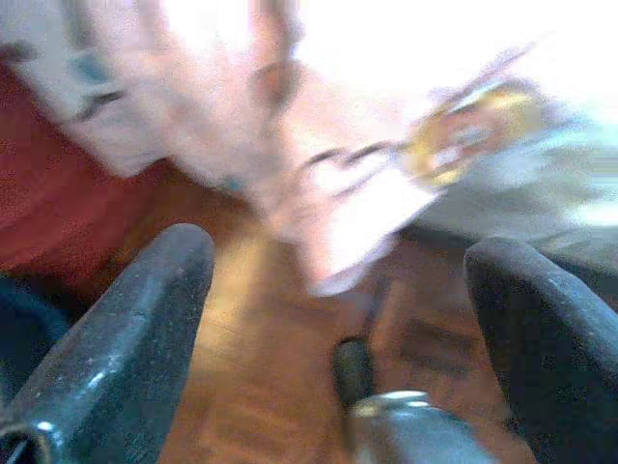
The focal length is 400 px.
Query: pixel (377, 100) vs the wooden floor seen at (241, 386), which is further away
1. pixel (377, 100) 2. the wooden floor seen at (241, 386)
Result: 2. the wooden floor seen at (241, 386)
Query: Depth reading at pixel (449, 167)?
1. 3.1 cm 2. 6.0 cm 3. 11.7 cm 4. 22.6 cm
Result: 4. 22.6 cm
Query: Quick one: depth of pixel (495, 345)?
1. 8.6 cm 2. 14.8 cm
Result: 1. 8.6 cm
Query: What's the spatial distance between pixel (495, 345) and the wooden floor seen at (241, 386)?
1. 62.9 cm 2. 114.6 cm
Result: 1. 62.9 cm
